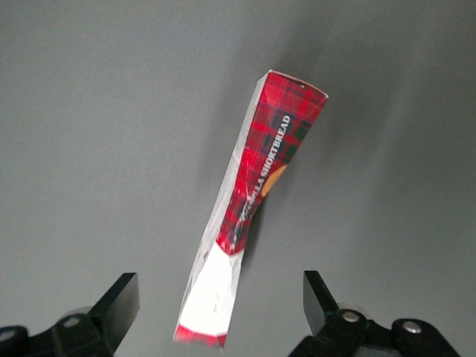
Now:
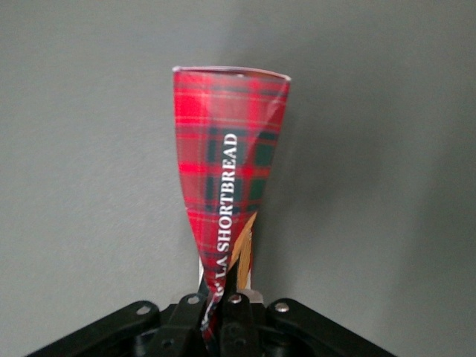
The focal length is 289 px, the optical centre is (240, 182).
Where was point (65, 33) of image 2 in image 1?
[105, 26]
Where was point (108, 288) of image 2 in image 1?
[146, 217]
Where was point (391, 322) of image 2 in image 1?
[351, 240]
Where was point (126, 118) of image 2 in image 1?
[153, 91]
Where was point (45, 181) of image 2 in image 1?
[96, 140]
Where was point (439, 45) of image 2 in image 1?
[393, 30]
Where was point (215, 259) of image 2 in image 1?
moved
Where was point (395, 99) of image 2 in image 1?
[358, 73]
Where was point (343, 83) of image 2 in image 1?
[318, 61]
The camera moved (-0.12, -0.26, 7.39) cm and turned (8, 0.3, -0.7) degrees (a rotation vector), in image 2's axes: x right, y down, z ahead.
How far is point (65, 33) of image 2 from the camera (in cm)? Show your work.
Match in image 1: (105, 26)
Lens distortion: small
With the camera's turn undone = (105, 26) rotated by (-8, -0.3, 0.7) degrees = (113, 73)
Disparity in x = 113 − 65 = 48 px
Pixels from centre = 113 − 240 = -127 px
Depth = (focal length × move right − pixels from centre × move ahead) ÷ disparity = (289 × (-0.12) − (-127) × 7.39) ÷ 48 = (-34.68 − (-938.53)) ÷ 48 = 903.85 ÷ 48 = 18.8 cm
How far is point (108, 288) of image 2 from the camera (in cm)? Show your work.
Match in image 1: (146, 217)
Lens distortion: small
With the camera's turn undone = (146, 217) rotated by (-8, -0.3, 0.7) degrees = (141, 258)
Disparity in x = 141 − 108 = 33 px
Pixels from centre = 141 − 240 = -99 px
Depth = (focal length × move right − pixels from centre × move ahead) ÷ disparity = (289 × (-0.12) − (-99) × 7.39) ÷ 33 = (-34.68 − (-731.61)) ÷ 33 = 696.93 ÷ 33 = 21.1 cm
